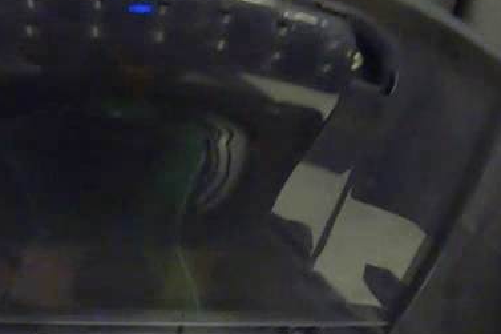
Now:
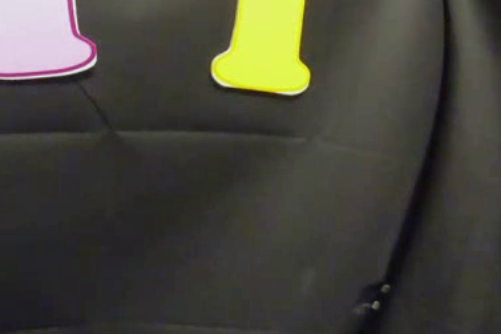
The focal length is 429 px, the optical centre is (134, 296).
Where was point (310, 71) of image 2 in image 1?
out of view
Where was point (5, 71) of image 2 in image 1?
out of view
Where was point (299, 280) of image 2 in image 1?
hidden
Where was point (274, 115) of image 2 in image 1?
out of view
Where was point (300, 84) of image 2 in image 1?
out of view
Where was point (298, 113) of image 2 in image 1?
out of view
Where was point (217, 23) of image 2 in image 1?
out of view
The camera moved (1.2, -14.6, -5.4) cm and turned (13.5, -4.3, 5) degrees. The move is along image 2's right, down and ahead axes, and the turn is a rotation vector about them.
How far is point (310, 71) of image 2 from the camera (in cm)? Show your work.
Same point in image 1: out of view, so can't triangulate
Depth ≈ 51.7 cm
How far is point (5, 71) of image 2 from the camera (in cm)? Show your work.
Same point in image 1: out of view, so can't triangulate
Depth ≈ 46.4 cm
